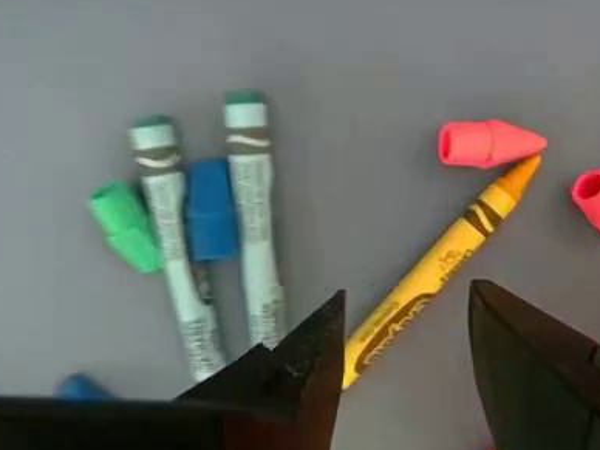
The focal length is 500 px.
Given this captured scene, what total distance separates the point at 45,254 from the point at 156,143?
1.69 inches

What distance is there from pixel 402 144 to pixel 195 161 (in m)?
0.052

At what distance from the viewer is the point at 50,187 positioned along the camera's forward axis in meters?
0.131

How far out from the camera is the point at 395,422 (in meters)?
0.140

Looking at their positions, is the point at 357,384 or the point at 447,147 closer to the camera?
the point at 447,147

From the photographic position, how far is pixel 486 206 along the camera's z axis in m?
0.119

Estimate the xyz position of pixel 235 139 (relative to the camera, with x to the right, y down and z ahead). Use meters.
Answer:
(-0.014, -0.020, 0.118)

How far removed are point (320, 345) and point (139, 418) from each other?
0.042m

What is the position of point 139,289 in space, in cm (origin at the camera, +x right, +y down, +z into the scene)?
(-4.1, 1.7, 13.5)

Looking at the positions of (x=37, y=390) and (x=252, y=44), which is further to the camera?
(x=37, y=390)

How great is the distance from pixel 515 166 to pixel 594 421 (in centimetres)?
7.7

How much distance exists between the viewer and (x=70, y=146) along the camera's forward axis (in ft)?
0.421

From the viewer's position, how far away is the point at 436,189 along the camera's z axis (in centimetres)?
12.6

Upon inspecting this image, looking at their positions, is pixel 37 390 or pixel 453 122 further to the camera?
pixel 37 390

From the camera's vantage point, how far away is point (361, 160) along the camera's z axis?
12.5 centimetres

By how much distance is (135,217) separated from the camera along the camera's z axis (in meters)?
0.122

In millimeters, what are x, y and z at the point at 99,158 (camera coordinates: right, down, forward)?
(-49, -16, 129)

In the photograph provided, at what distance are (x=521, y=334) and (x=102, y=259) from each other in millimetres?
103

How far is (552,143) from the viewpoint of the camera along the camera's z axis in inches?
4.80

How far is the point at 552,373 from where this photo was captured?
0.068m

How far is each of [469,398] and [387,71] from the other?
0.303 ft
